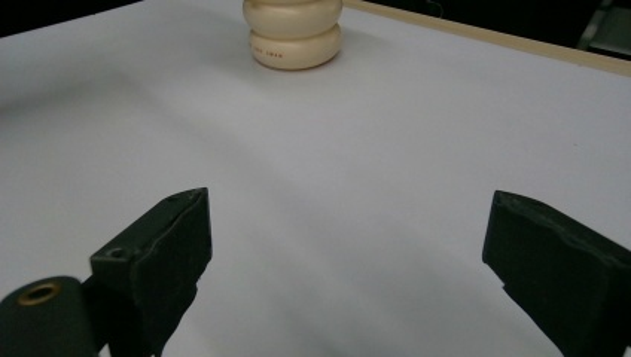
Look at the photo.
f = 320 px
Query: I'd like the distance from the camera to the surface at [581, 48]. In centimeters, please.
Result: The camera is 132.0 cm from the surface at [581, 48].
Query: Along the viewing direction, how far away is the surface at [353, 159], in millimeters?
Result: About 240 mm.
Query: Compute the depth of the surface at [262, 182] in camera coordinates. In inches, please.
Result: 9.0 in.
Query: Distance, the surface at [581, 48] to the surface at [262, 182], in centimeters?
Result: About 166.2 cm apart.
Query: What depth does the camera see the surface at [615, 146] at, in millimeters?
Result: Roughly 233 mm.
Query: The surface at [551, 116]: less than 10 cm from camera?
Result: no
